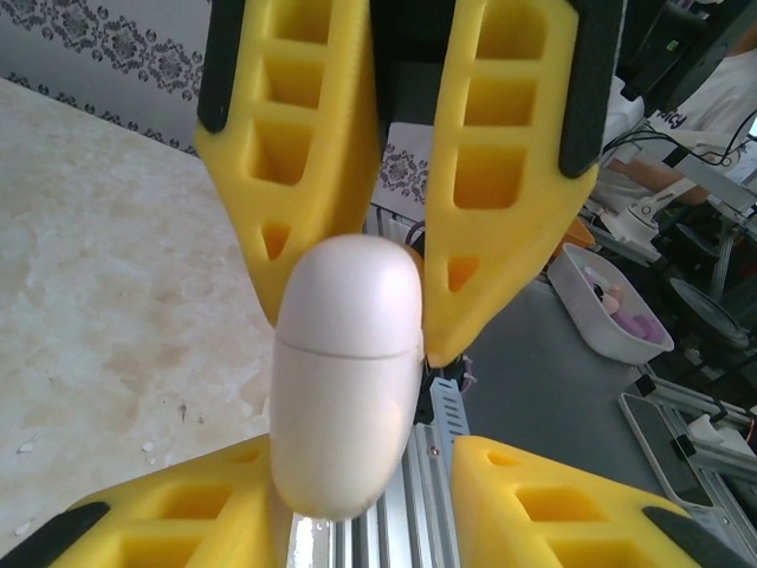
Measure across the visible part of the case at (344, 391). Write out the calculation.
True span ≈ 4.3 cm
Endpoints: (335, 520), (357, 234)
Span in the image = √((357 - 335)² + (520 - 234)²) = 287 px
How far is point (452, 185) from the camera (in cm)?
7.5
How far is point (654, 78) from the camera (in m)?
0.355
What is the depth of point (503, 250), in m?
0.073
